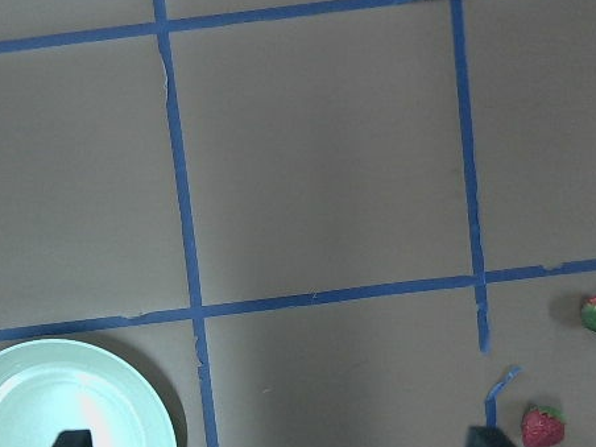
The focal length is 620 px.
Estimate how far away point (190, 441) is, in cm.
52.7
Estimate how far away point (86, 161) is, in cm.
51.2
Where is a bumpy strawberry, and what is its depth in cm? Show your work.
Location: (543, 423)
Endpoints: (543, 406), (543, 446)
Span in the image = 446 - 406 = 40 px
Real span ≈ 3.2 cm
Distance from the camera = focal length · real span / span in the image = 620 · 3.2 / 40 = 49.6 cm
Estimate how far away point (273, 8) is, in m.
0.50
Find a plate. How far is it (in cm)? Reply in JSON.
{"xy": [40, 389], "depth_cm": 52.0}
